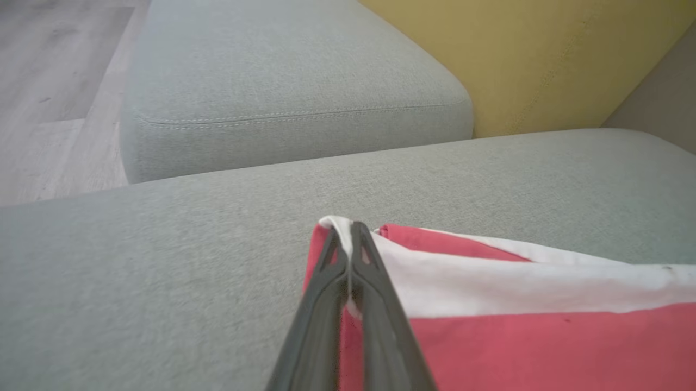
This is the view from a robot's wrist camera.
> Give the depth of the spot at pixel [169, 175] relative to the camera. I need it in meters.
0.317
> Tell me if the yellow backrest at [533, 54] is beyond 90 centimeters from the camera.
Nope
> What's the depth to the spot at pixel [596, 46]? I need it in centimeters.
37.2
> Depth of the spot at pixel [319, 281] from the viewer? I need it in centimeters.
7.7
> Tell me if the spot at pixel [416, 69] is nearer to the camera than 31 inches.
Yep
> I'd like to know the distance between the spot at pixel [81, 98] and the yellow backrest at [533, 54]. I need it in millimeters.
1272
